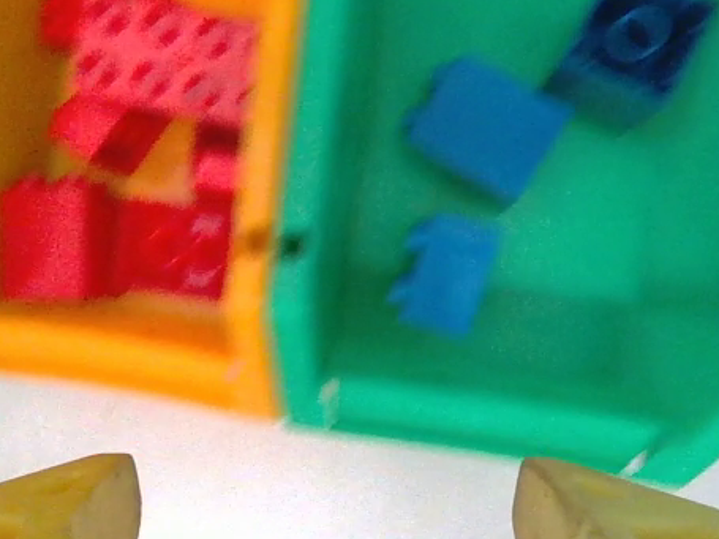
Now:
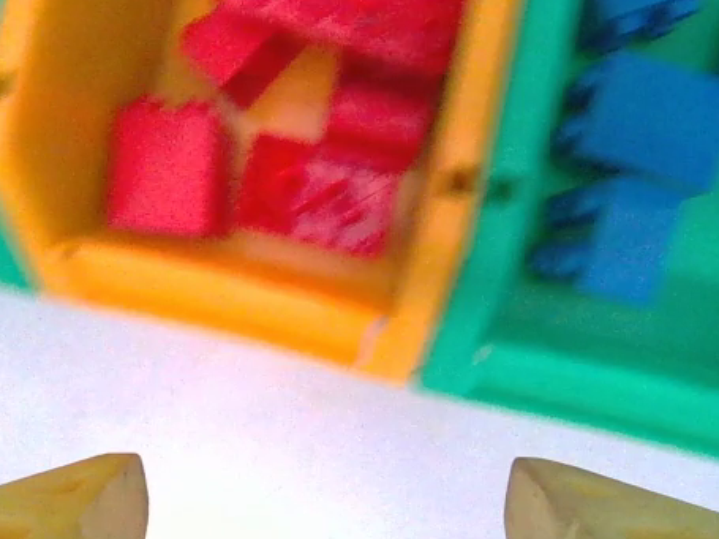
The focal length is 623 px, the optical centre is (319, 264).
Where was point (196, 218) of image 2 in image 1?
[77, 283]
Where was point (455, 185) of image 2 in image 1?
[252, 245]
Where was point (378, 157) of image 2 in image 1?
hidden
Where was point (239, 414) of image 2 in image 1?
[153, 457]
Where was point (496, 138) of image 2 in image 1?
[284, 197]
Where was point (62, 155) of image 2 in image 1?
out of view
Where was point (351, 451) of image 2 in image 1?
[258, 484]
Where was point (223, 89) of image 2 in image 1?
[94, 163]
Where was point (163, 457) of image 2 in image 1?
hidden
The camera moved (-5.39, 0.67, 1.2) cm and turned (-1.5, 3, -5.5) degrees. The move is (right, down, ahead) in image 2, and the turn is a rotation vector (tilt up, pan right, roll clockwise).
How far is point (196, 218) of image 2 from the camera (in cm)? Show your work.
In image 1: (77, 283)
Lens distortion: small
Corrected for the turn = (77, 283) rotated by (1.5, -3, 5.5) degrees = (39, 242)
Parallax in x = 39 - 196 = -157 px
Pixels from centre = 39 - 319 = -280 px
Depth = (focal length · move right - pixels from centre · move ahead) / parallax = (623 · (-5.39) - (-280) · 1.2) / (-157) = (-3357.97 - (-336)) / (-157) = -3021.97 / (-157) = 19.2 cm
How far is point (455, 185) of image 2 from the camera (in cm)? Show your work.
In image 1: (252, 245)
Lens distortion: small
Corrected for the turn = (252, 245) rotated by (1.5, -3, 5.5) degrees = (222, 221)
Parallax in x = 222 - 455 = -233 px
Pixels from centre = 222 - 319 = -97 px
Depth = (focal length · move right - pixels from centre · move ahead) / parallax = (623 · (-5.39) - (-97) · 1.2) / (-233) = (-3357.97 - (-116.4)) / (-233) = -3241.57 / (-233) = 13.9 cm
